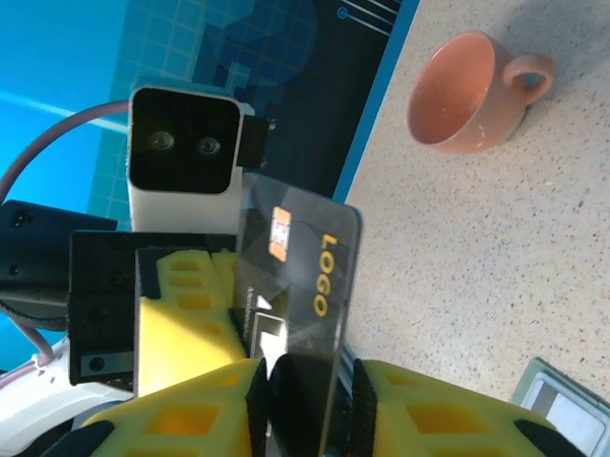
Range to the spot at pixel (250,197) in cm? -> 10.4 cm
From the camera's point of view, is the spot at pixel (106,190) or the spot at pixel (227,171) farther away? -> the spot at pixel (106,190)
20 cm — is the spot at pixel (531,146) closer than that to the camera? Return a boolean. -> false
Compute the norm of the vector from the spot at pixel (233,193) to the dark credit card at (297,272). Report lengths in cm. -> 9.8 cm
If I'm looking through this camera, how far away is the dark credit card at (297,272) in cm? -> 8.1 cm
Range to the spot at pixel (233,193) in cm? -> 17.2 cm
